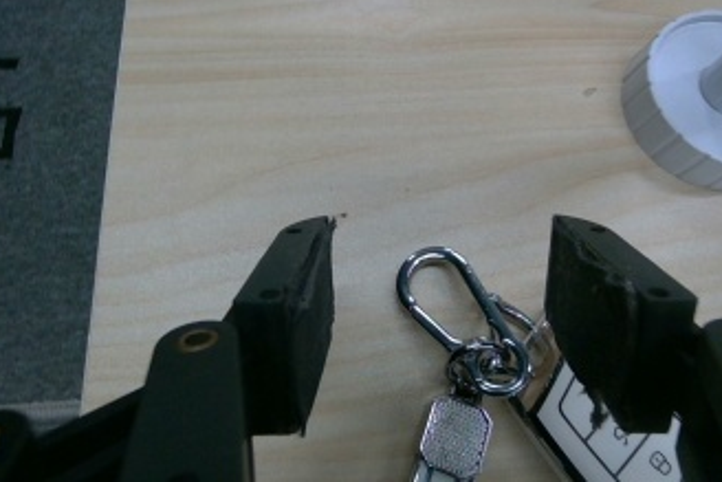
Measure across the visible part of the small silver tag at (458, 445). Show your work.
Actual size ~ 1.7 cm
Opposite edges: (423, 436), (485, 452)
Size in pixels = sqrt((485 - 423)**2 + (452 - 436)**2) = 64 px
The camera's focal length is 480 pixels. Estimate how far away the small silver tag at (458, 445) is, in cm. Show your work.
Distance from the camera = focal length * actual size / size in pixels = 480 * 1.7 / 64 = 12.8 cm
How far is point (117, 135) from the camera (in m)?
0.146
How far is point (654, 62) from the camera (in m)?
0.156
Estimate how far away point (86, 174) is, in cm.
77.9
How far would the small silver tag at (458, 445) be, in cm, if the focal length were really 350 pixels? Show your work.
Distance from the camera = focal length * actual size / size in pixels = 350 * 1.7 / 64 = 9.3 cm
